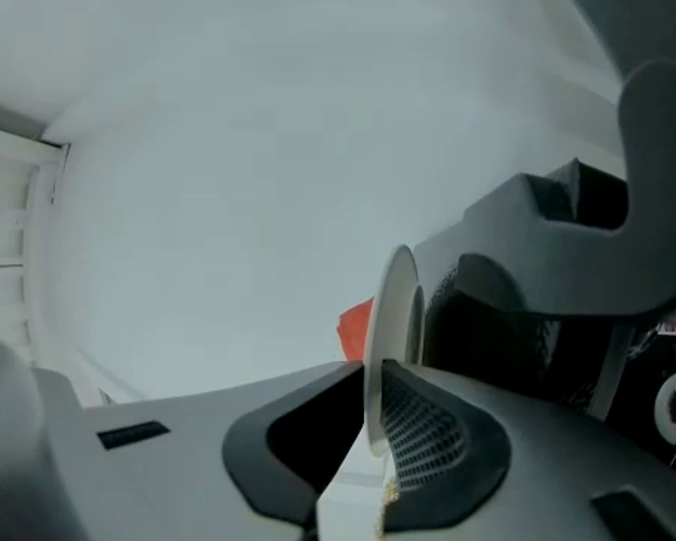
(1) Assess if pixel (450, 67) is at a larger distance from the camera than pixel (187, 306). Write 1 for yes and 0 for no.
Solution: 0
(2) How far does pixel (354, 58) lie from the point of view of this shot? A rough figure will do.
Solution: 31 cm
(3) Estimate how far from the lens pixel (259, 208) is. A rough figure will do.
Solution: 41 cm
